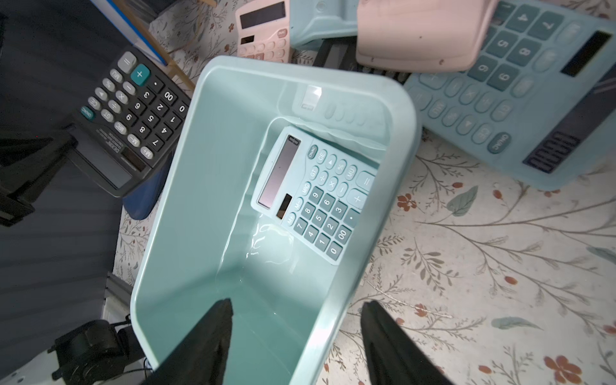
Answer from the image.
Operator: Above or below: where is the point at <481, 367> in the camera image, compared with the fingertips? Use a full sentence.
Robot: The point at <481, 367> appears below the fingertips in the camera image.
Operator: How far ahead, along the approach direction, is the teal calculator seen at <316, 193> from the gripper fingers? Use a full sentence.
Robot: In the pointing direction, the distance still to close between the jaws and the teal calculator seen at <316, 193> is 18.1 cm.
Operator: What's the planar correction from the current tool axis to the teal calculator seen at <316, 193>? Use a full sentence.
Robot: Aligning the claw with the teal calculator seen at <316, 193> in the tool frame takes 2.0 cm to the right and 4.0 cm down.
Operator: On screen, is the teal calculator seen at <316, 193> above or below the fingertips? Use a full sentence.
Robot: In the photo, the teal calculator seen at <316, 193> is above the fingertips.
